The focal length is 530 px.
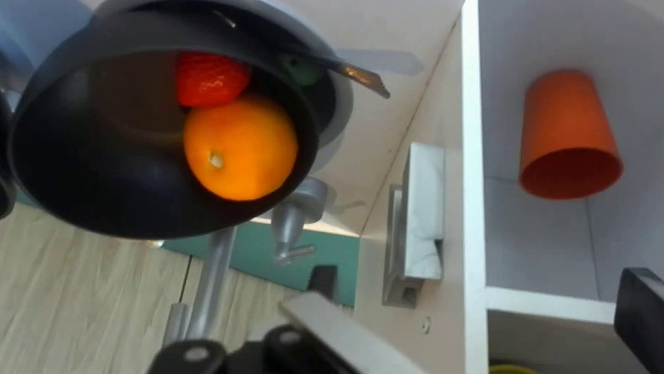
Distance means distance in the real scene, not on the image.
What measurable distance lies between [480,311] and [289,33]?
190 mm

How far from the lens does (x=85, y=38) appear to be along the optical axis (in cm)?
27.6

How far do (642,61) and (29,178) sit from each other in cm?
43.0

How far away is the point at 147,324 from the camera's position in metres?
1.509

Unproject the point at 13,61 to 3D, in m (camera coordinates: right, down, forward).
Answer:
(-0.193, -0.076, 0.344)

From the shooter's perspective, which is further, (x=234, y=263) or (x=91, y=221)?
(x=234, y=263)

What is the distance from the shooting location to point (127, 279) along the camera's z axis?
1.541 m

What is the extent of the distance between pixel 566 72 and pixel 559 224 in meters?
0.193

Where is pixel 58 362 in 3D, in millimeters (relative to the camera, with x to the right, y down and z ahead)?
(-681, 442, 1363)

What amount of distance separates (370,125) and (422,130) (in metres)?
0.058

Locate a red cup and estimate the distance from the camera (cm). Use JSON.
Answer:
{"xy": [566, 131], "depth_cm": 37.8}

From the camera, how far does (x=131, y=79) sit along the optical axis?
0.334m

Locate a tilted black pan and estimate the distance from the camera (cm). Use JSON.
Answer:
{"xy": [97, 173], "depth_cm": 36.0}

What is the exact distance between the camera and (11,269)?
4.661ft

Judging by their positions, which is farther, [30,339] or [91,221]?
[30,339]

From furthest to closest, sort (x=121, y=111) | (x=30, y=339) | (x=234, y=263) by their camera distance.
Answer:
(x=234, y=263)
(x=30, y=339)
(x=121, y=111)

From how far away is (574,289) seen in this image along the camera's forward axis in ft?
1.677

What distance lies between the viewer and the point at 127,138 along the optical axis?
367mm

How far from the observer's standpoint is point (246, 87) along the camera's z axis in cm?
33.3
